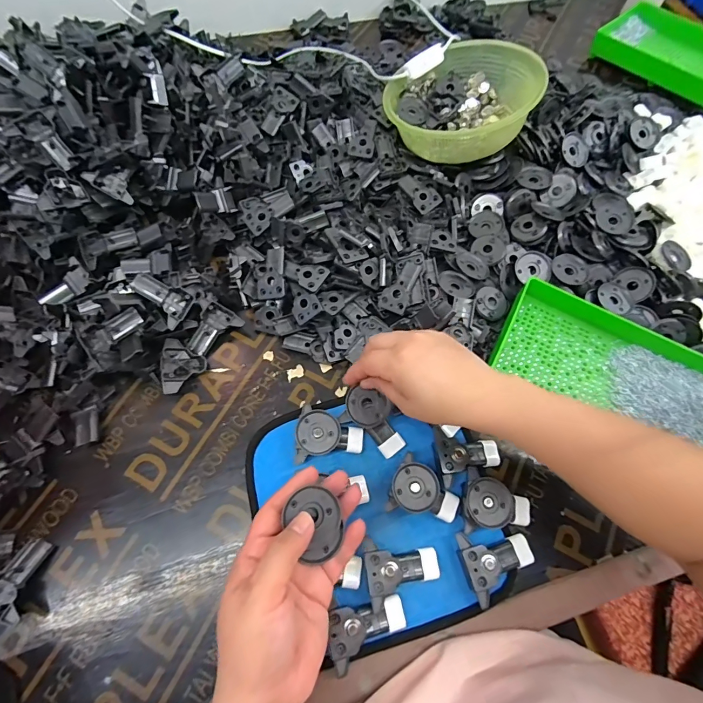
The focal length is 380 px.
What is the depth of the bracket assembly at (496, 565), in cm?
34.1
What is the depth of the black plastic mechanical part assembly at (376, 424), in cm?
37.7
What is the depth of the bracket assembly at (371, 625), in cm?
31.5
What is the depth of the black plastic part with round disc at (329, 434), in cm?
37.9
